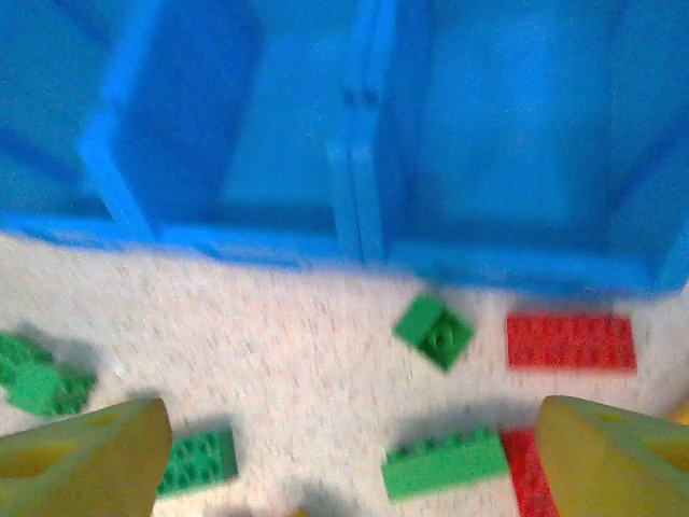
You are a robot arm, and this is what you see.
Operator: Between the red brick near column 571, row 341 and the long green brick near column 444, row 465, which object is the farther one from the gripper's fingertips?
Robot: the red brick
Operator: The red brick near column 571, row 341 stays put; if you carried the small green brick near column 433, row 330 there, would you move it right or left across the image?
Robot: right
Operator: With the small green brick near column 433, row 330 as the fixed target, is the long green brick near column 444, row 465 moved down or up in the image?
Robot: up
